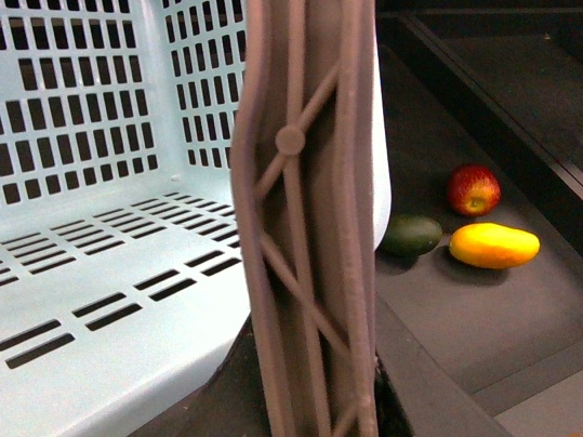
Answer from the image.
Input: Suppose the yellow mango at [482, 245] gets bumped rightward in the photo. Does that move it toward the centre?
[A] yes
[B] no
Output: [B]
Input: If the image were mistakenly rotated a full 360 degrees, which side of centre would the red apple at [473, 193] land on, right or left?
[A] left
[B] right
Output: [B]
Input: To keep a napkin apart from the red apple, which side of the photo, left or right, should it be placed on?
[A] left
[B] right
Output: [A]
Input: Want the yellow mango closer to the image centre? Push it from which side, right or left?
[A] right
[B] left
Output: [A]
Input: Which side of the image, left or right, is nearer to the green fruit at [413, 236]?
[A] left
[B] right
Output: [B]
